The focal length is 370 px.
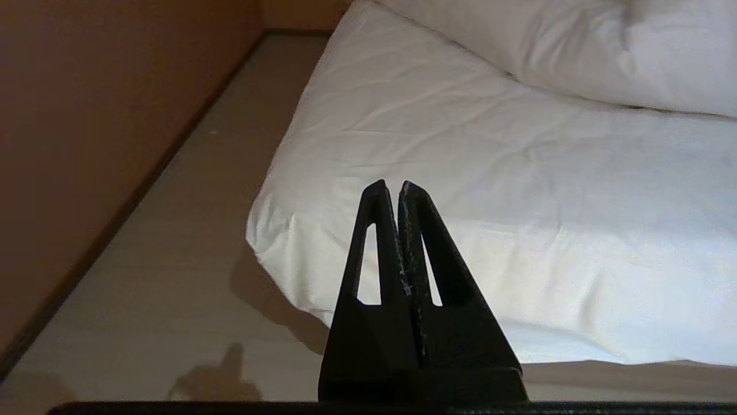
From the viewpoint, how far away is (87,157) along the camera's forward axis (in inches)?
42.04

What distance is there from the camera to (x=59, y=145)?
3.208 feet

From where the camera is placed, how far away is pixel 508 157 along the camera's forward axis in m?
0.54

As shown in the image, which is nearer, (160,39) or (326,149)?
(326,149)

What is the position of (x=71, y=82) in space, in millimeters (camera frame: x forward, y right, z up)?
(1002, -806, 342)

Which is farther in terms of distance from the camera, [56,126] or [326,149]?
[56,126]

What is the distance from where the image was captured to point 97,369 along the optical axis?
87.8 cm

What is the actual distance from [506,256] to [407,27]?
0.68 meters

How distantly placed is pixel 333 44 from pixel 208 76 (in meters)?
1.05

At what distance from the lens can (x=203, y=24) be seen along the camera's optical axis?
1.64 meters

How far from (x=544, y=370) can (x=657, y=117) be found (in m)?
0.59

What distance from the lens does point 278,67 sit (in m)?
2.01

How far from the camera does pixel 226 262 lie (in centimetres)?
110.0

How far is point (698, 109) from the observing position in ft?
1.92

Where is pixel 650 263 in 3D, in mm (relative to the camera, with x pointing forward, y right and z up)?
(481, 365, -71)

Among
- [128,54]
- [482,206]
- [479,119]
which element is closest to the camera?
[482,206]

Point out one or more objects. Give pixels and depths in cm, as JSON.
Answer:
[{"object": "duvet", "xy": [489, 190], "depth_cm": 50.1}]

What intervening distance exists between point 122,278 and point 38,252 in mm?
200
